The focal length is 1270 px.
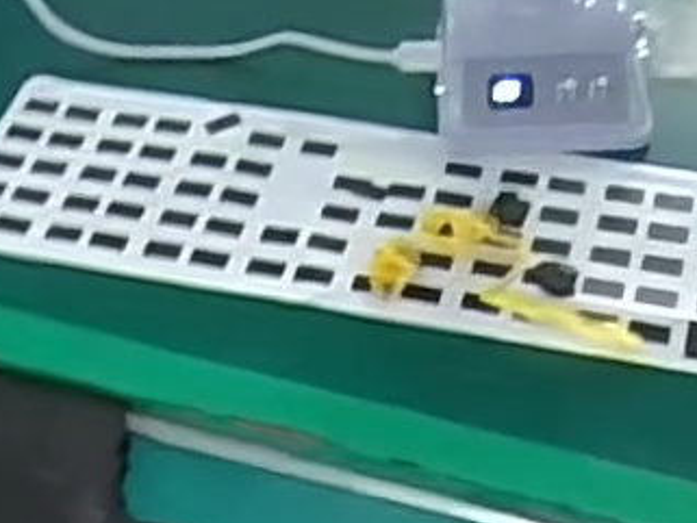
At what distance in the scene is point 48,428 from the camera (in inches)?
17.36

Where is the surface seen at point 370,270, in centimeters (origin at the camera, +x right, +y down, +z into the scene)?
(0.8, 0.3, 45.2)

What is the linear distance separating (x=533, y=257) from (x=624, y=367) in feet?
0.180

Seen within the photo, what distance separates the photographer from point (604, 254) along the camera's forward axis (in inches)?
17.66

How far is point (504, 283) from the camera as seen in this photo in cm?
44.3

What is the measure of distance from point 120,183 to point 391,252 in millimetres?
112

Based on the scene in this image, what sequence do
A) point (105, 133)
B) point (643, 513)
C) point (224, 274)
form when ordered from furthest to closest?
point (105, 133)
point (224, 274)
point (643, 513)

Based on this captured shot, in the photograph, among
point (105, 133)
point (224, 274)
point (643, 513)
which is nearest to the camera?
point (643, 513)

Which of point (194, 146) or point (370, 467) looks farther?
point (194, 146)

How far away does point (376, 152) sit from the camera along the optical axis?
1.601 ft

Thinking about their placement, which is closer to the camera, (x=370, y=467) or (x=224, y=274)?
(x=370, y=467)

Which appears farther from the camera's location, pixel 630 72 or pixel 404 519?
pixel 630 72

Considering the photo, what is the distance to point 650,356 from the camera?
0.418m

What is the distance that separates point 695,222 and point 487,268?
3.10 inches

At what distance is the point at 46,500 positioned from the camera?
0.422m

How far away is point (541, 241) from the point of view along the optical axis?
45.5 centimetres

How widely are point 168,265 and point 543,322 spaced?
0.454 feet

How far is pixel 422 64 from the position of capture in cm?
48.7

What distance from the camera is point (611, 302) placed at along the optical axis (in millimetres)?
434

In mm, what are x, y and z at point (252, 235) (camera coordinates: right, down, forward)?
(-35, -10, 472)

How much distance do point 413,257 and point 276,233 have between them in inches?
2.10

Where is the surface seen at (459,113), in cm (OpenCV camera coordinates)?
(4.2, -5.7, 48.4)

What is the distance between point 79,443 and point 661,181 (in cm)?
22.8
